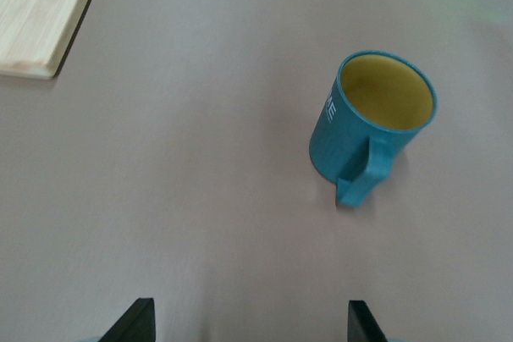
If I want the jaws centered on the cup at (x=381, y=102) vertically in the wrist view, how far up or down do I go? Answer: Move 12.2 centimeters up.
Compute the lateral displacement of the cutting board at (x=42, y=6) from the center of the fingertips. Answer: Close to 22.8 centimeters to the left.
which way to nudge the arm for the cup at (x=381, y=102), left or right Answer: Right, as far as I can tell.
How far in front of the end effector tip, along its axis, is the cutting board at (x=42, y=6)? Answer: Looks like 19.2 centimeters.
Does the hand have to go higher or lower in its camera image to point at the cutting board at (x=42, y=6)? Answer: Go up to aim at the cutting board at (x=42, y=6).
How far does the hand have to reach forward to get level with the cup at (x=381, y=102)? Answer: I'd say 14.3 centimeters.
